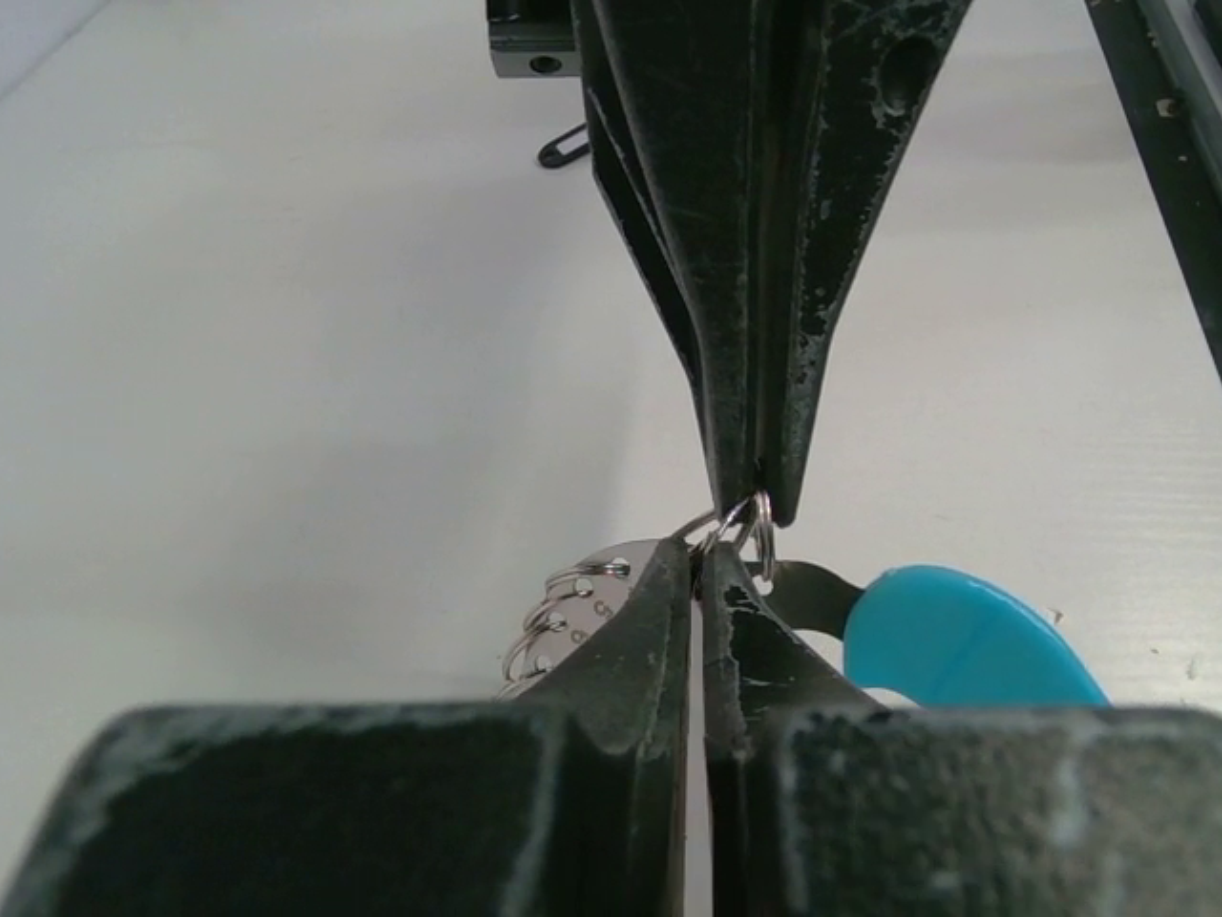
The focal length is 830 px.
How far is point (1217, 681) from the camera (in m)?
0.23
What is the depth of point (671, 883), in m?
0.06
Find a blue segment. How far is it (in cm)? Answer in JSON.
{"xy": [948, 644], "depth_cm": 14.5}
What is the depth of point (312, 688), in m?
0.26
